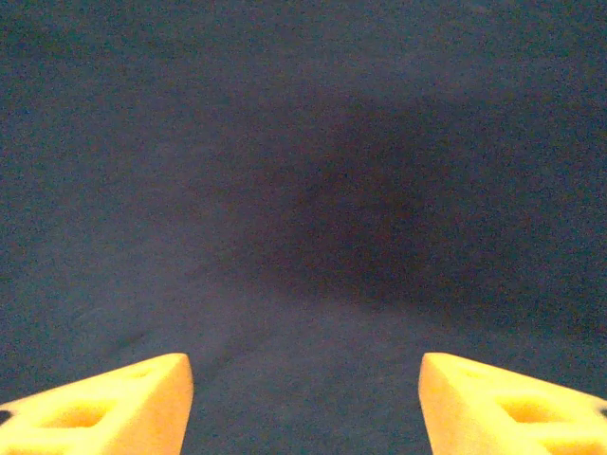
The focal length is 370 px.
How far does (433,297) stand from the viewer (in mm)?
152

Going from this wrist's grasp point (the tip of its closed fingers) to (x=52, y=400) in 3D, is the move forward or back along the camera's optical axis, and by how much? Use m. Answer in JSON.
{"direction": "back", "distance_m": 0.026}

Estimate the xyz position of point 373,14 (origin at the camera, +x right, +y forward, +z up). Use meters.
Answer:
(0.030, 0.160, 0.094)

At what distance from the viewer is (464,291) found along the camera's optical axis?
0.151m

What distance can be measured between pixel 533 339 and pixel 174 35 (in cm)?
20.4

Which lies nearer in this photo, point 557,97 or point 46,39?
point 557,97

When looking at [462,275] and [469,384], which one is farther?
[462,275]

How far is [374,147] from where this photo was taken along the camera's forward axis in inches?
6.22

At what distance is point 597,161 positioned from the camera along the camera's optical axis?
0.478ft

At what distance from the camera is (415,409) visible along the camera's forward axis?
0.152 metres

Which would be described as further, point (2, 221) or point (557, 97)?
point (2, 221)

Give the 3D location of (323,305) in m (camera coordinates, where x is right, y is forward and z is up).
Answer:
(0.009, 0.159, -0.031)

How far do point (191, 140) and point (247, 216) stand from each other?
4.4 cm

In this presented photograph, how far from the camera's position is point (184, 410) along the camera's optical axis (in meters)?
0.089

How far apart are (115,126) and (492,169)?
0.169m

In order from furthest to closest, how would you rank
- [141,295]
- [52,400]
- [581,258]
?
1. [141,295]
2. [581,258]
3. [52,400]

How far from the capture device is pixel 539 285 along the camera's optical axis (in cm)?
14.7

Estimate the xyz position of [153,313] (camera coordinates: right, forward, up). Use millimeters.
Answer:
(-69, 169, -37)

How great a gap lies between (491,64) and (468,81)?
0.011 metres

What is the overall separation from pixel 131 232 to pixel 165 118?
55 mm

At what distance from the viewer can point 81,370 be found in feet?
0.567

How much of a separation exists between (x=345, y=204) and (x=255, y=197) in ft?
0.130

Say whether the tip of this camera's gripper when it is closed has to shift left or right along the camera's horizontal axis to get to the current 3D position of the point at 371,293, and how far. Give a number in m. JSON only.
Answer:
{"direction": "right", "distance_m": 0.028}

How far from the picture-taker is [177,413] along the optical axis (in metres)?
0.085

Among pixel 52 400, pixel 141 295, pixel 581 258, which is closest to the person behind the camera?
pixel 52 400

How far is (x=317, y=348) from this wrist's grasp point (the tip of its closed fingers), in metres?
0.067

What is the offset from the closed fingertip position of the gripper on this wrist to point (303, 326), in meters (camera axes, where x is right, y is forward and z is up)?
(-0.001, 0.066, -0.005)
